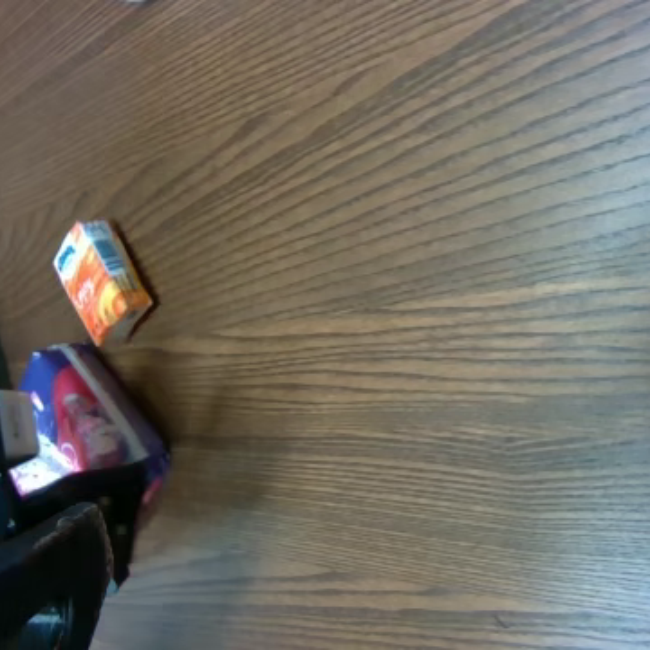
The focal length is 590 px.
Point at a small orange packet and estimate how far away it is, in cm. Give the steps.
Position in the image: (111, 298)
Opposite edges: (73, 226), (128, 334)
Apparent span = sqrt((128 - 73)^2 + (334 - 226)^2) = 121 px
Physical span ≈ 8.3 cm
Depth = focal length * physical span / apparent span = 590 * 8.3 / 121 = 40.5 cm
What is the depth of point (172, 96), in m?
0.368
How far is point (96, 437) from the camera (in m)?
0.407
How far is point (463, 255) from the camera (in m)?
0.283
